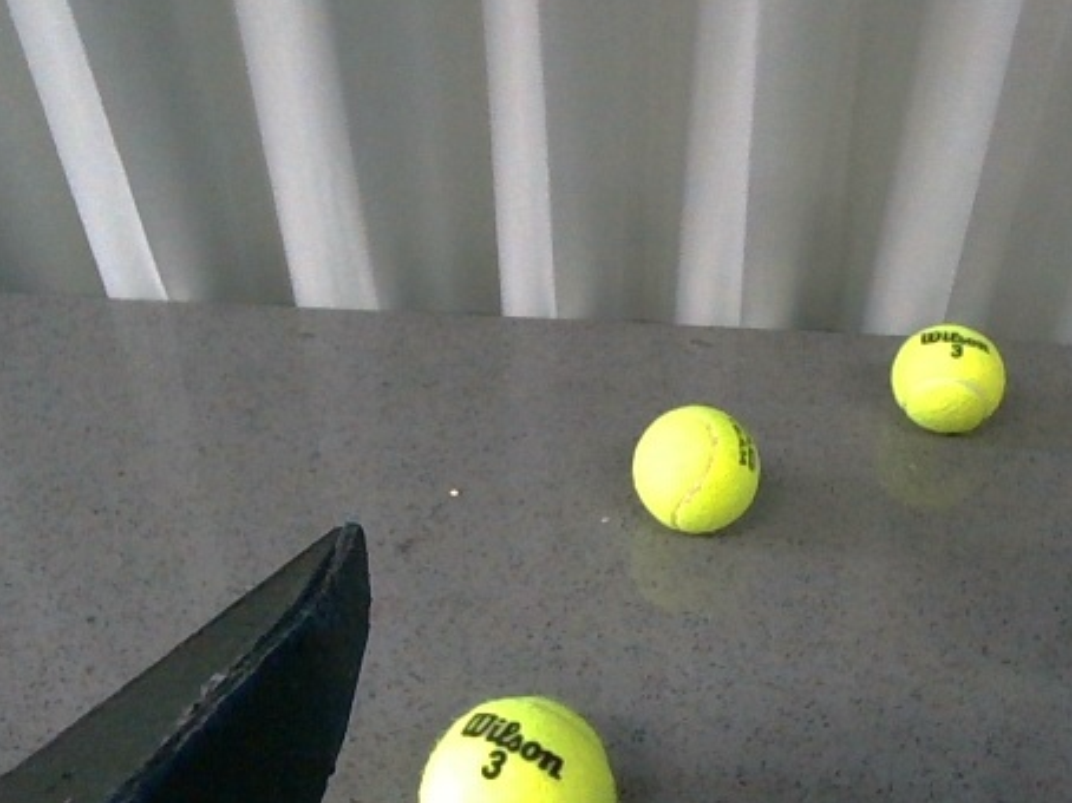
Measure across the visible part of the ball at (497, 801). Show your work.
Physical size: about 6.7 cm
Opposite edges: (419, 801), (615, 801)
Size in pixels = 615 - 419 = 196 px
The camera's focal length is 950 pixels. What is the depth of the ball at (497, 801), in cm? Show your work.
Distance from the camera = focal length * physical size / size in pixels = 950 * 6.7 / 196 = 32.5 cm
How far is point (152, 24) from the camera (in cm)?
60.7
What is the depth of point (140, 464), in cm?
53.6
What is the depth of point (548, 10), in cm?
57.6
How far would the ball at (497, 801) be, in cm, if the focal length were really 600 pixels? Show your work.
Distance from the camera = focal length * physical size / size in pixels = 600 * 6.7 / 196 = 20.5 cm
